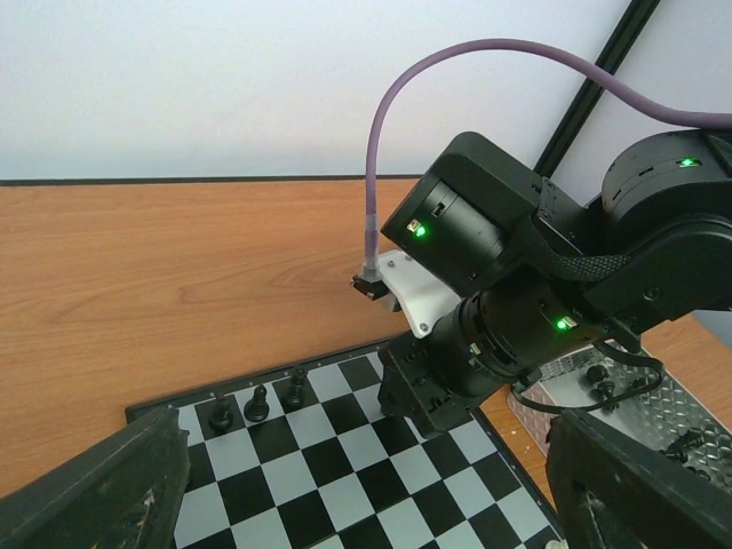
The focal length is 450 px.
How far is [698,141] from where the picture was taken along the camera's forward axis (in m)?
0.19

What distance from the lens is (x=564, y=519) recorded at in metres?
0.09

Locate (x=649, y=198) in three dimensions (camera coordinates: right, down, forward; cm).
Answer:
(11.0, -3.0, 17.0)

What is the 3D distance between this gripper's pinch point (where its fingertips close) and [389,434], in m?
0.29

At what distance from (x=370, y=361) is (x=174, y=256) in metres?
0.24

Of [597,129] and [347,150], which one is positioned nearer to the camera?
[347,150]

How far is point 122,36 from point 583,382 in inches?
24.54

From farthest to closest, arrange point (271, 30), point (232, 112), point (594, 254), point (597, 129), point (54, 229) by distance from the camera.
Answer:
point (597, 129), point (232, 112), point (271, 30), point (54, 229), point (594, 254)

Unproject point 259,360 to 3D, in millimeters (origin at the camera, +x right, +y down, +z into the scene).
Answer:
(-94, 77, 407)

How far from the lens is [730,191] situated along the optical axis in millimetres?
157

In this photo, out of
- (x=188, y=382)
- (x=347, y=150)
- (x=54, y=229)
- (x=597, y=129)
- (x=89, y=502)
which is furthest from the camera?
(x=597, y=129)

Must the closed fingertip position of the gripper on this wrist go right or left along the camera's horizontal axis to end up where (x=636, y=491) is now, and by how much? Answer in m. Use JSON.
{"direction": "right", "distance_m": 0.042}

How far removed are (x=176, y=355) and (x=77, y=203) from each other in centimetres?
24.3

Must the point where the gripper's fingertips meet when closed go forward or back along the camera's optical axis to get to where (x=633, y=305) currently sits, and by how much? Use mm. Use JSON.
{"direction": "forward", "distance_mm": 91}

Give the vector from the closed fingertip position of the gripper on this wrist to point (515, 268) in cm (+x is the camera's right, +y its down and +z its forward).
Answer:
(7.4, -3.9, 12.5)

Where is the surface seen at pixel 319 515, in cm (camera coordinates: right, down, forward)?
(-3.0, 16.6, 30.7)

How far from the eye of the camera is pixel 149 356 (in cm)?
38.1

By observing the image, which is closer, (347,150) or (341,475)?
(341,475)

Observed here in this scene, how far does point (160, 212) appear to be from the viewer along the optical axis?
0.52 metres

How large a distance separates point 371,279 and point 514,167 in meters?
0.13

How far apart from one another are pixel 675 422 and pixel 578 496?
48.4cm

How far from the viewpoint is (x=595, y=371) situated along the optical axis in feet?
1.62

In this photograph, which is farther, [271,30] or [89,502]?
[271,30]

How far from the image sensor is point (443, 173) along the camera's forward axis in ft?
0.69

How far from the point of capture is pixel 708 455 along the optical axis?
432 mm

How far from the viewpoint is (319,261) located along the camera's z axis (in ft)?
1.74

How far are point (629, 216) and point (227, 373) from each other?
32.7 cm
